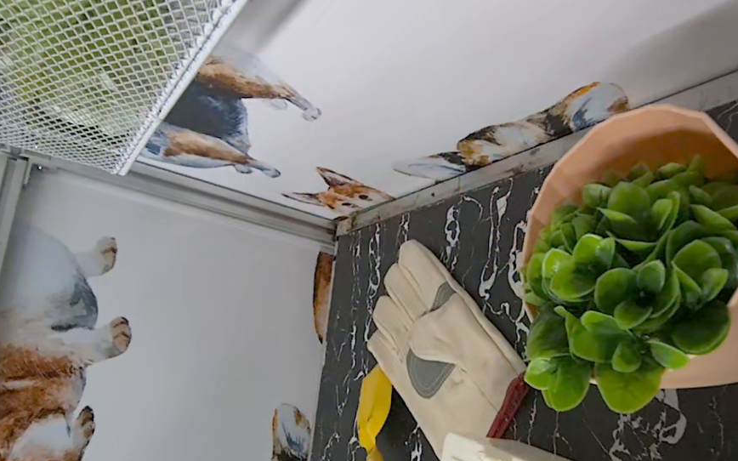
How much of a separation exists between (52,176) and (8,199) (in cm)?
5.8

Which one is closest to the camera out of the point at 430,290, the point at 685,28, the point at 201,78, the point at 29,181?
the point at 685,28

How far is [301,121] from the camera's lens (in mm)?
615

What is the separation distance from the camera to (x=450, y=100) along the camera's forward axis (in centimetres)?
51.9

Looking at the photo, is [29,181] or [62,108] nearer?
[62,108]

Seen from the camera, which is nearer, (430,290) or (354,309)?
(430,290)

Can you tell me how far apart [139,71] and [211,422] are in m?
0.64

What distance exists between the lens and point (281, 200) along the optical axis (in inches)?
34.86

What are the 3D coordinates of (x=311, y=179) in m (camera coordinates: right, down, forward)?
(-0.073, -0.060, 0.780)

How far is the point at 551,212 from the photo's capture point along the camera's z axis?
0.35m

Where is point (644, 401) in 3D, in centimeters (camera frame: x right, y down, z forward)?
(12.4, 7.2, 24.3)

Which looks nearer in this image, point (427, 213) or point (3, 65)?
point (3, 65)

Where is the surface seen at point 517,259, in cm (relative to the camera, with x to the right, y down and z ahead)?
(14.1, 2.7, 52.8)

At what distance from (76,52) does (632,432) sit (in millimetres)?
393

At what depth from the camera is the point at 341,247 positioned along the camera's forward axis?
86.3cm

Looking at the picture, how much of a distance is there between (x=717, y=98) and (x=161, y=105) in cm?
36.8

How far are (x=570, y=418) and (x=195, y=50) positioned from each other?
36.5cm

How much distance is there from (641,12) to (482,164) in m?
0.27

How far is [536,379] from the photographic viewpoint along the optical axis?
0.956ft

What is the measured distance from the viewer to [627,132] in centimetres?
30.5

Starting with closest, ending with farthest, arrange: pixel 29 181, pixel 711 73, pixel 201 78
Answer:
pixel 711 73 → pixel 201 78 → pixel 29 181

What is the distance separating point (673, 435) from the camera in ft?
1.17

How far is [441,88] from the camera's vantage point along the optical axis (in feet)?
1.66
